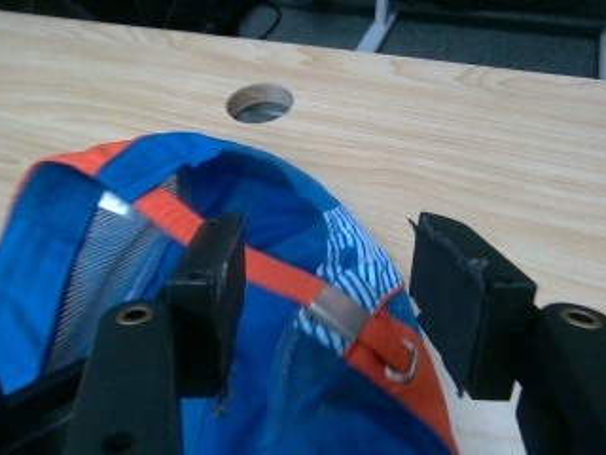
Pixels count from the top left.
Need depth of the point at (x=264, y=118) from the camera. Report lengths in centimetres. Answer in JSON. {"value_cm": 29.8}
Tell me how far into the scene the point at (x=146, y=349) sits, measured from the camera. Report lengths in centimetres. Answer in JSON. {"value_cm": 6.0}
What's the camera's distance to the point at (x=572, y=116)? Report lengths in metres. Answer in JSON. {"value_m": 0.274}
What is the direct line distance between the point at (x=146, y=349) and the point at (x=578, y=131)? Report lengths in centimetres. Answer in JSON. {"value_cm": 29.4}
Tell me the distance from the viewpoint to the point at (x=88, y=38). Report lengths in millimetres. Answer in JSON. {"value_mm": 389}
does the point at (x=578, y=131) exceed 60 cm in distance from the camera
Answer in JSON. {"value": false}
